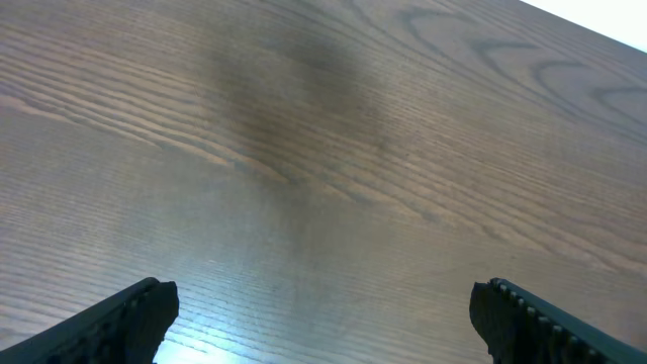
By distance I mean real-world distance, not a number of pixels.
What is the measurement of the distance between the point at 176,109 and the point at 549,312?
358mm

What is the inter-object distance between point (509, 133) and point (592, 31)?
242 mm

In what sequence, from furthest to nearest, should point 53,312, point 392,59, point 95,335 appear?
point 392,59
point 53,312
point 95,335

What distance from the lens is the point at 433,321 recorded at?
1.195 ft

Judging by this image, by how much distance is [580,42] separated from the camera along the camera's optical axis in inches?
19.08

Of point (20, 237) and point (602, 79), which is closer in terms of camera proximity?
point (20, 237)

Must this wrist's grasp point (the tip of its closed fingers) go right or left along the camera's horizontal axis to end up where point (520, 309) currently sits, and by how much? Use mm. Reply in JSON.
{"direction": "right", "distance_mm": 48}

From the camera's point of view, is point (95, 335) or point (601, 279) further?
point (601, 279)

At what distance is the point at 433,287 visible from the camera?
1.217 feet

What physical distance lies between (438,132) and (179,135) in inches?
11.79

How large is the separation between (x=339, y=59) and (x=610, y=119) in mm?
408

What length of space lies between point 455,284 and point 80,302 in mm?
382

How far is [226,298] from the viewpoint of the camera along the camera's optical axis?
0.324 metres

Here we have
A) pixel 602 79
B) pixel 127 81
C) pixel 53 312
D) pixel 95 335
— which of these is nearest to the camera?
pixel 95 335

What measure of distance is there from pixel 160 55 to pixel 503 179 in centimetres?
43.2

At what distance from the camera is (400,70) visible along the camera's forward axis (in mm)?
411

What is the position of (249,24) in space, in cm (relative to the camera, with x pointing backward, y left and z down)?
(-37.9, 8.9, -18.3)

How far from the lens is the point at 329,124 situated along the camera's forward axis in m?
0.378

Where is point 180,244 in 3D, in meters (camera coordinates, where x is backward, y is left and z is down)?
(-0.323, 0.144, 0.061)

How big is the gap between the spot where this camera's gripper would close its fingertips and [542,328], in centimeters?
5.4

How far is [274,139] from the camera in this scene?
0.362 meters

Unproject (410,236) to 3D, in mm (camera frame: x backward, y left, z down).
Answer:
(-376, -97, 62)

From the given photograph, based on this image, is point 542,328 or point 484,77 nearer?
point 542,328

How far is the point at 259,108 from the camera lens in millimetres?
364

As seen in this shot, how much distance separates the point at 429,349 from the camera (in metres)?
0.358

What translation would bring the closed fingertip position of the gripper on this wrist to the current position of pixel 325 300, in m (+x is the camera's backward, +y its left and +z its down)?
(-0.248, 0.000, 0.090)

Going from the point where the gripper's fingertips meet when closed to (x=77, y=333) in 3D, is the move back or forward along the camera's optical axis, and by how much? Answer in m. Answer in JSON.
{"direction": "back", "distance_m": 0.031}
